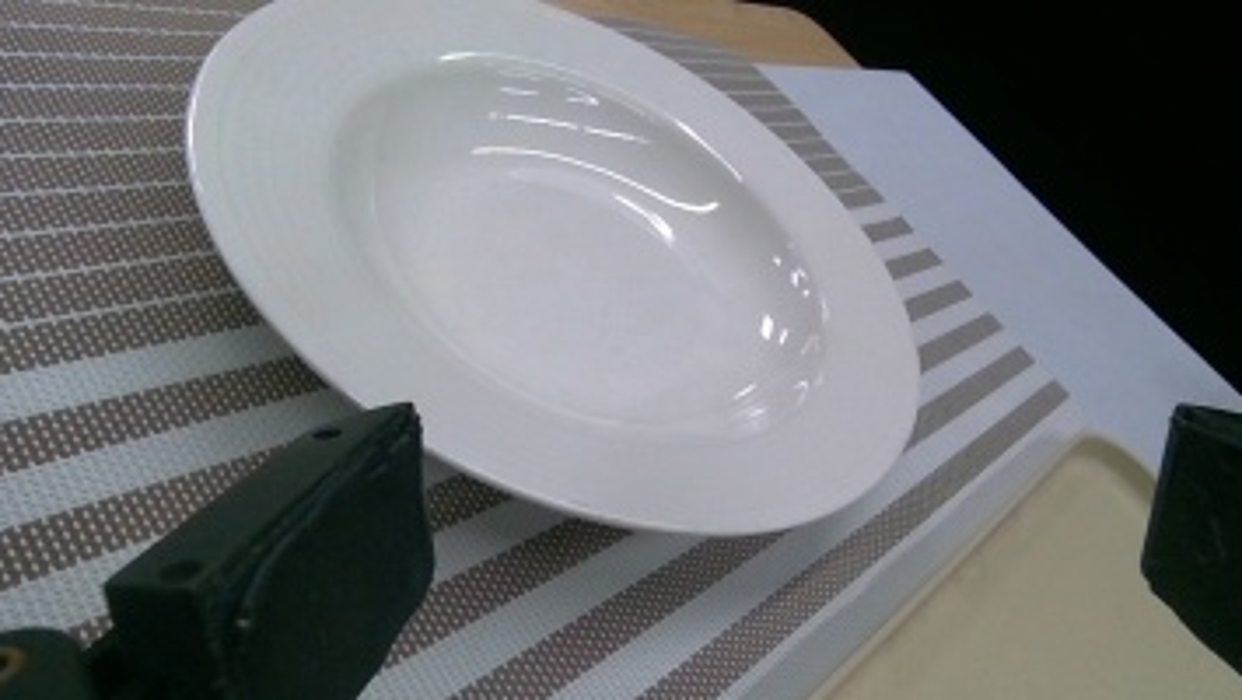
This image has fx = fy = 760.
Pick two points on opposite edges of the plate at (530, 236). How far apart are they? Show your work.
True size ≈ 20.0 cm
Edges: (225, 38), (880, 475)
Size in the image = √((880 − 225)² + (475 − 38)²) = 787 px
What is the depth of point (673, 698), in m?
0.178
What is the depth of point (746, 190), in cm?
28.4
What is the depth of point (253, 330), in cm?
18.2
